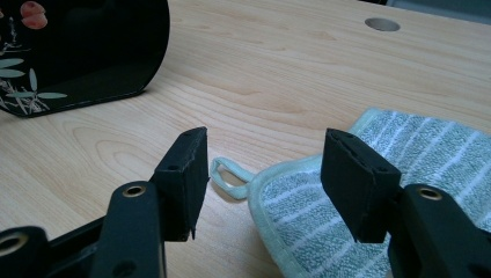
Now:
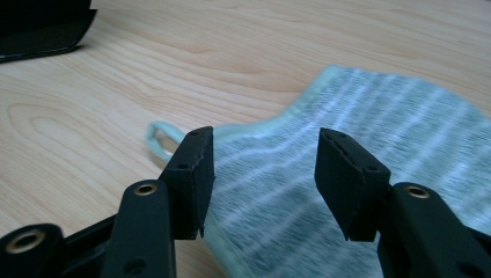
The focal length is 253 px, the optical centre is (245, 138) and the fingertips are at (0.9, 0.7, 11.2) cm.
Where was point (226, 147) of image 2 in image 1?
[285, 182]
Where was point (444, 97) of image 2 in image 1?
[481, 140]
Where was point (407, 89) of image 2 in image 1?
[443, 132]
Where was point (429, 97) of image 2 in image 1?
[466, 140]
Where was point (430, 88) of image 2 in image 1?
[466, 131]
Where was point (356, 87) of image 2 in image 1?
[394, 128]
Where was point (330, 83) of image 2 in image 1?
[371, 125]
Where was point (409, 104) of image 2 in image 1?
[447, 146]
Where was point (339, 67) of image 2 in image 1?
[378, 110]
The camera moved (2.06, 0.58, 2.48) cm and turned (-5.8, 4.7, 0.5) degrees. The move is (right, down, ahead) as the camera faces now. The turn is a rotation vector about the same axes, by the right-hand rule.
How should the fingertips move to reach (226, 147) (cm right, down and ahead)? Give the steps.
In image 1: (285, 182)
Lens distortion: small
Without the rotation = (285, 182) rotated by (5.8, -4.7, -0.5) degrees = (264, 155)
Shift in x = 264 − 226 = 38 px
Pixels from centre = 264 − 245 = 19 px
Depth = (focal length × move right − pixels from centre × move ahead) / shift = (253 × 2.06 − 19 × 2.48) / 38 = (521.18 − 47.12) / 38 = 474.06 / 38 = 12.5 cm
Right of the camera = (x − centre x) × depth / focal length = (226 − 245) × 12.5 / 253 = -0.9 cm
Down from the camera = (y − centre y) × depth / focal length = (147 − 138) × 12.5 / 253 = 0.4 cm
Offset = (right, down, depth) − fingertips = (-0.9, 0.4, 12.5) − (0.9, 0.7, 11.2) = (-1.8, -0.3, 1.3) cm
Between the fingers? maybe
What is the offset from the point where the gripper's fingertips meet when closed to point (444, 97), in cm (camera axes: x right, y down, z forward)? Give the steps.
In image 1: (481, 140)
Lens distortion: small
Without the rotation = (481, 140) rotated by (5.8, -4.7, -0.5) degrees = (446, 113)
Shift in y = 113 − 97 = 16 px
Pixels from centre = 113 − 138 = -25 px
Depth = (focal length × move down − pixels from centre × move ahead) / shift = (253 × 0.58 − (-25) × 2.48) / 16 = (146.74 − (-62)) / 16 = 208.74 / 16 = 13.0 cm
Right of the camera = (x − centre x) × depth / focal length = (444 − 245) × 13.0 / 253 = 10.2 cm
Down from the camera = (y − centre y) × depth / focal length = (97 − 138) × 13.0 / 253 = -2.1 cm
Offset = (right, down, depth) − fingertips = (10.2, -2.1, 13.0) − (0.9, 0.7, 11.2) = (9.3, -2.8, 1.8) cm
Between the fingers? no
